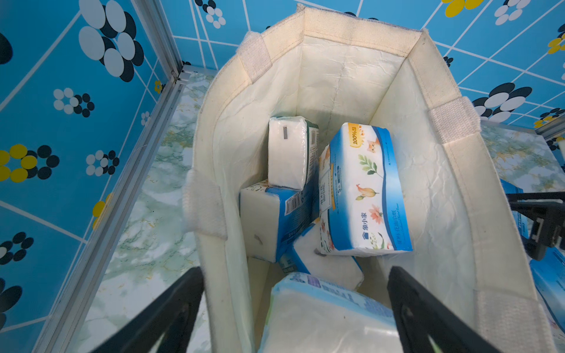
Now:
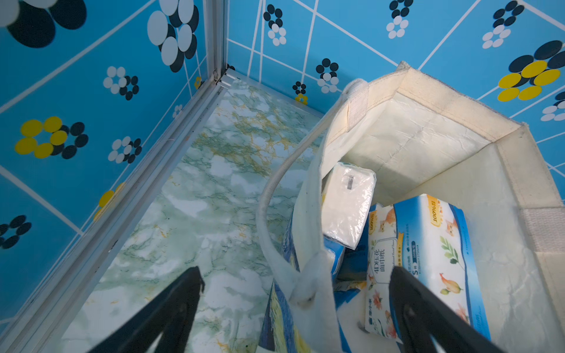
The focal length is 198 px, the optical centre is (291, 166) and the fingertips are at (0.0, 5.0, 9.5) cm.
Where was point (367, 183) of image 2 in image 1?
[299, 128]
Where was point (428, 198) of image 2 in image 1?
[349, 125]
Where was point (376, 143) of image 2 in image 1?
[315, 92]
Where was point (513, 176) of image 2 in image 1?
[422, 82]
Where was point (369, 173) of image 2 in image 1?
[299, 119]
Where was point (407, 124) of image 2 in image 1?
[329, 65]
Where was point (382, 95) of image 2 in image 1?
[287, 42]
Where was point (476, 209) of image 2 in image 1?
[399, 125]
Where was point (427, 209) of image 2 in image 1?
[347, 135]
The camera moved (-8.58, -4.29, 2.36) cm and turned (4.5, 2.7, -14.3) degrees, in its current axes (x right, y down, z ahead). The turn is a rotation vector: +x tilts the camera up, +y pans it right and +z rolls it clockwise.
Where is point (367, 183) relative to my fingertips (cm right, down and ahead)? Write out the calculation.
Same point in image 1: (299, 128)
Lens distortion: small
With the camera's turn undone = (299, 128) rotated by (-4.5, -2.7, 14.3) degrees = (297, 146)
Disparity in x = 297 - 367 = -70 px
Pixels from centre = 297 - 291 = 6 px
Depth = (focal length · move right - pixels from centre · move ahead) / disparity = (198 · (-8.58) - 6 · 2.36) / (-70) = (-1698.84 - 14.16) / (-70) = -1713 / (-70) = 24.5 cm
Right of the camera = (x - centre x) · depth / focal length = (367 - 291) · 24.5 / 198 = 9.4 cm
Down from the camera = (y - centre y) · depth / focal length = (183 - 166) · 24.5 / 198 = 2.1 cm
From the fingertips = (right, down, depth) - fingertips = (9.4, 2.1, 24.5) - (0.0, 5.0, 9.5) = (9.4, -2.9, 15.0) cm
Between the fingers? no
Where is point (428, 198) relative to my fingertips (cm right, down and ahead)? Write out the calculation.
Same point in image 1: (349, 125)
Lens distortion: small
With the camera's turn undone = (349, 125) rotated by (-4.5, -2.7, 14.3) degrees = (345, 155)
Disparity in x = 345 - 428 = -83 px
Pixels from centre = 345 - 291 = 54 px
Depth = (focal length · move right - pixels from centre · move ahead) / disparity = (198 · (-8.58) - 54 · 2.36) / (-83) = (-1698.84 - 127.44) / (-83) = -1826.28 / (-83) = 22.0 cm
Right of the camera ≈ 15.2 cm
Down from the camera ≈ 3.4 cm
From the fingertips = (right, down, depth) - fingertips = (15.2, 3.4, 22.0) - (0.0, 5.0, 9.5) = (15.2, -1.6, 12.5) cm
Between the fingers? no
